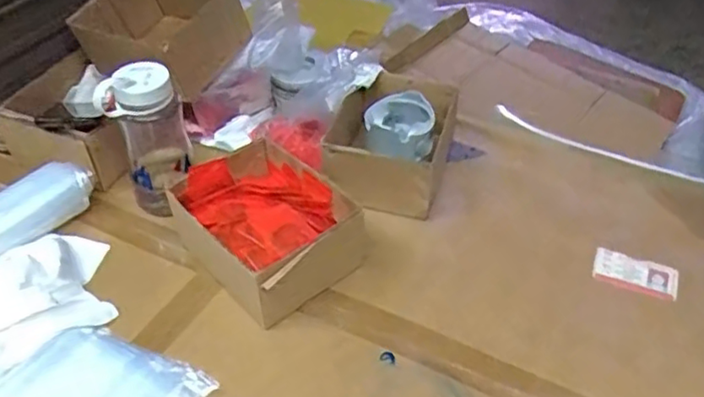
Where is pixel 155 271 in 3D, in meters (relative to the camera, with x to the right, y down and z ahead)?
(-0.235, 0.087, 0.763)

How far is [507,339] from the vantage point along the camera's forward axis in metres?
0.711

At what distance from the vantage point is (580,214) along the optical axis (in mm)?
832

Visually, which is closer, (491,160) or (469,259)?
(469,259)

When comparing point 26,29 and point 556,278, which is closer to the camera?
point 556,278

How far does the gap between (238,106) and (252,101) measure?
2.2cm

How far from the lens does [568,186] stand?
2.849ft

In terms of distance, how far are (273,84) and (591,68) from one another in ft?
5.059

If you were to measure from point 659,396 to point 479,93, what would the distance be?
1389mm

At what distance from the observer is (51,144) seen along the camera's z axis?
85.6 centimetres

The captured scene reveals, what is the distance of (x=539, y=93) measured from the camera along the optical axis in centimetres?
194.5

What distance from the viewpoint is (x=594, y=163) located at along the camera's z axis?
0.909m

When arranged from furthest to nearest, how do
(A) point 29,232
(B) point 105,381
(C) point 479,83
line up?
(C) point 479,83
(A) point 29,232
(B) point 105,381

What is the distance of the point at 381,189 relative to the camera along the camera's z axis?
81.0 centimetres

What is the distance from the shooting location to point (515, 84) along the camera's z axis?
195.1cm

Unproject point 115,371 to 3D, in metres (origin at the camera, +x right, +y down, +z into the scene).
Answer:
(-0.239, 0.175, 0.644)

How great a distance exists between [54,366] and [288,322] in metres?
0.241

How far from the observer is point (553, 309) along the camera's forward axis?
73.4 cm

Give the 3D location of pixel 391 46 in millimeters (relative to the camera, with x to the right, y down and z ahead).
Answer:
(130, -505, 2112)

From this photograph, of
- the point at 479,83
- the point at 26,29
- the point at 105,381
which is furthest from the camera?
the point at 479,83

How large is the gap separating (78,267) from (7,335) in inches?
4.73

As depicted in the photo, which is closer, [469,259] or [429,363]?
[429,363]

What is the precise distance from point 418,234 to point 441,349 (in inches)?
6.98
